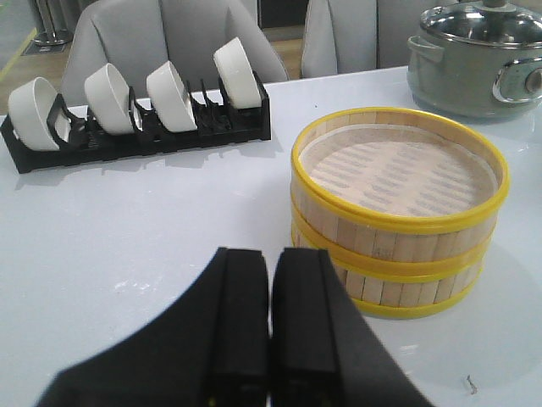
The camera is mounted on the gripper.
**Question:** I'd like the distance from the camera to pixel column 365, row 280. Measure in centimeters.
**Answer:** 40.4 centimeters.

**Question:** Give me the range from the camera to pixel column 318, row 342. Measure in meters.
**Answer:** 0.077 meters.

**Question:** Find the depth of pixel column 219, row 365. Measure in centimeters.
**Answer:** 7.2 centimeters.

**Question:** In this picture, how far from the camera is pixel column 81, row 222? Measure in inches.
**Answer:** 21.8 inches.

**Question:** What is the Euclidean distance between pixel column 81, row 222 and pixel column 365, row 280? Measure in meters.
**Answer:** 0.376 meters.

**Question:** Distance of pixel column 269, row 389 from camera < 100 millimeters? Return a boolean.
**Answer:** True

